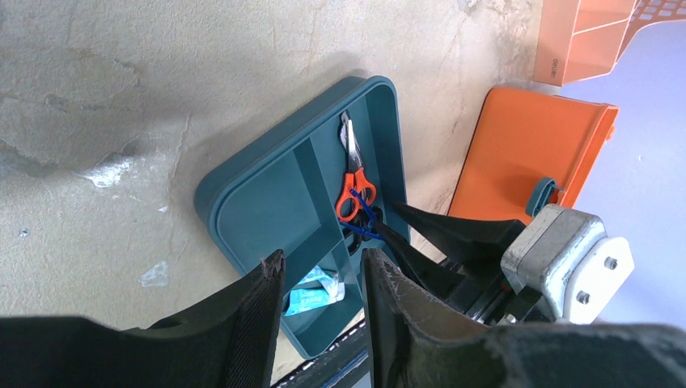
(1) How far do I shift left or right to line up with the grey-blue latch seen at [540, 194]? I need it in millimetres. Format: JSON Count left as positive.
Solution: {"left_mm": -215}
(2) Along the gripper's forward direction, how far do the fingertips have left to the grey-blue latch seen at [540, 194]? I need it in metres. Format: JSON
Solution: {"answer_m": 0.171}
